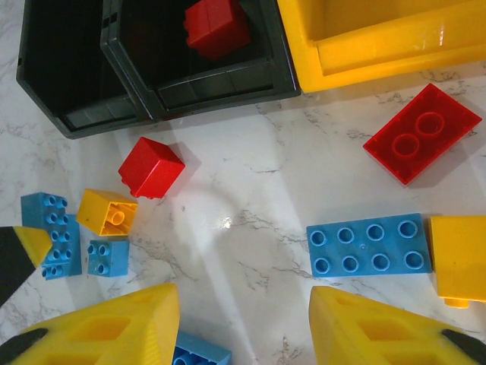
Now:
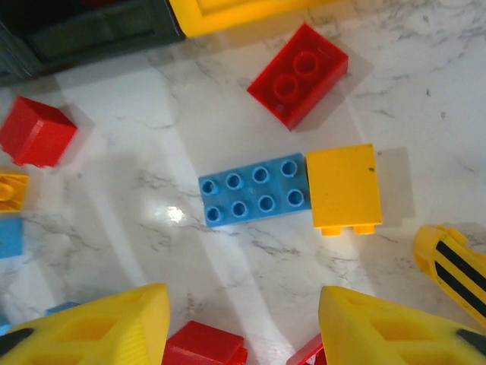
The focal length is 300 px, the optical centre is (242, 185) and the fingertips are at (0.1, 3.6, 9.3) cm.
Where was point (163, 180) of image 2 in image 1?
[265, 222]
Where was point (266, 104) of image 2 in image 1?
[382, 161]
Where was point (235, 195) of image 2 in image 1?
[346, 248]
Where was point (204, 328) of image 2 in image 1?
out of view
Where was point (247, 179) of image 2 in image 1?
[359, 234]
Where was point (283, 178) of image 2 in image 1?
[400, 238]
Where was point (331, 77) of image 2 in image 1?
[459, 139]
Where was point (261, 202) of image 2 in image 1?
[375, 260]
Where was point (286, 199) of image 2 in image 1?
[403, 260]
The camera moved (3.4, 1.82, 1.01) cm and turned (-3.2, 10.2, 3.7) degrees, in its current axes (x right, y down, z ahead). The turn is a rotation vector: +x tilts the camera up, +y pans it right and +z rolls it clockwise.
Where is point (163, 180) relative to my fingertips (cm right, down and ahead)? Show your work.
Same point in image 1: (265, 222)
Lens distortion: small
Corrected for the turn = (265, 222) rotated by (3.2, -10.2, -3.7) degrees = (213, 205)
Parallax in x = 213 - 163 = 50 px
Pixels from centre = 213 - 242 = -29 px
Depth = (focal length · move right - pixels from centre · move ahead) / parallax = (300 · 3.4 - (-29) · 1.01) / 50 = (1020 - (-29.29)) / 50 = 1049.29 / 50 = 21.0 cm
Right of the camera = (x - centre x) · depth / focal length = (163 - 242) · 21.0 / 300 = -5.5 cm
Down from the camera = (y - centre y) · depth / focal length = (180 - 185) · 21.0 / 300 = -0.3 cm
From the fingertips = (right, down, depth) - fingertips = (-5.5, -0.3, 21.0) - (0.1, 3.6, 9.3) = (-5.6, -3.9, 11.7) cm
Between the fingers? no
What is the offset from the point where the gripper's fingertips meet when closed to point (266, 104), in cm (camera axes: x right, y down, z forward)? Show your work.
Same point in image 1: (382, 161)
Lens distortion: small
Corrected for the turn = (382, 161) rotated by (3.2, -10.2, -3.7) degrees = (320, 139)
Parallax in x = 320 - 266 = 54 px
Pixels from centre = 320 - 242 = 78 px
Depth = (focal length · move right - pixels from centre · move ahead) / parallax = (300 · 3.4 - 78 · 1.01) / 54 = (1020 - 78.78) / 54 = 941.22 / 54 = 17.4 cm
Right of the camera = (x - centre x) · depth / focal length = (266 - 242) · 17.4 / 300 = 1.4 cm
Down from the camera = (y - centre y) · depth / focal length = (104 - 185) · 17.4 / 300 = -4.7 cm
From the fingertips = (right, down, depth) - fingertips = (1.4, -4.7, 17.4) - (0.1, 3.6, 9.3) = (1.3, -8.3, 8.1) cm
Between the fingers? no
